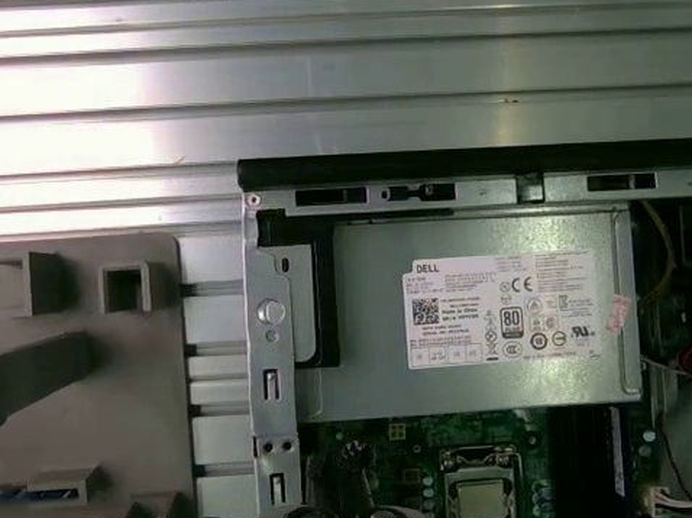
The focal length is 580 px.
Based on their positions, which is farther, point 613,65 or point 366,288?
point 613,65

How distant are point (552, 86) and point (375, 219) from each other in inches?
9.46

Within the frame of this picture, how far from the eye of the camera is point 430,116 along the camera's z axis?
391 millimetres

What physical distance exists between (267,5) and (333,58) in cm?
5.8

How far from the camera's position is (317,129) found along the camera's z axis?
0.383 metres

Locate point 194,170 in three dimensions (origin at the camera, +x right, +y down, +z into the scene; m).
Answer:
(-0.100, -0.059, 0.374)

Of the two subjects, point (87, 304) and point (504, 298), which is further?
point (87, 304)

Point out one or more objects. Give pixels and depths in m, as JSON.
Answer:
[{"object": "grey power supply", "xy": [475, 320], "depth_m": 0.230}, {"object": "grey fixture", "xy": [13, 379], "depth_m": 0.253}]

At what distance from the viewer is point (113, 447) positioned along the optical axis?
14.13 inches

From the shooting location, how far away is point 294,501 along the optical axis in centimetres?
20.7

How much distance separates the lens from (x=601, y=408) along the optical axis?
1.221 feet

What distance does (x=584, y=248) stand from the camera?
0.769 ft

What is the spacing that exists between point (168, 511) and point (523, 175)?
28.2 cm

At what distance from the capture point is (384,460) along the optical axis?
0.364m

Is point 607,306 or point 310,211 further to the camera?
point 607,306

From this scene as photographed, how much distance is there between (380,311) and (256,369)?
0.173ft

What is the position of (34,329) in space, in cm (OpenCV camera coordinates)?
(-20.1, 4.5, 35.4)

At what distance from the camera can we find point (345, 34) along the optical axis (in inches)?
15.22
